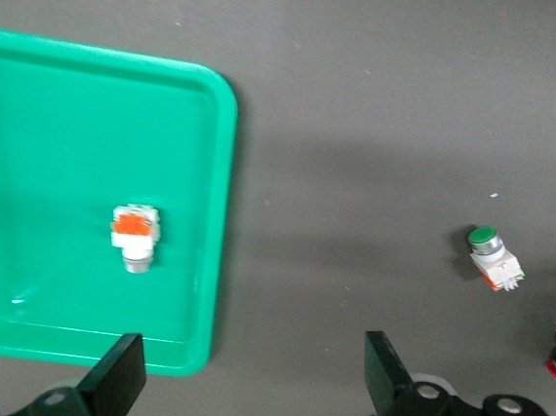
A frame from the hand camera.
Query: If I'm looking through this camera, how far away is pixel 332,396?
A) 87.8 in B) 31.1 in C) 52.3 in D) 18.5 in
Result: D
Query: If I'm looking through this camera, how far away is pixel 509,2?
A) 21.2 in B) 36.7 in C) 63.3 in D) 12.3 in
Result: D
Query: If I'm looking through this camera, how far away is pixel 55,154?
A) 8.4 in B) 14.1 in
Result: B
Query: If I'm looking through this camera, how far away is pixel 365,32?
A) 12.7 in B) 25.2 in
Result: A
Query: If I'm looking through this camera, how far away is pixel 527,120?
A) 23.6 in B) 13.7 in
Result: B
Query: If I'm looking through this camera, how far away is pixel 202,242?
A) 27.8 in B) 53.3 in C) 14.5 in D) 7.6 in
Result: C
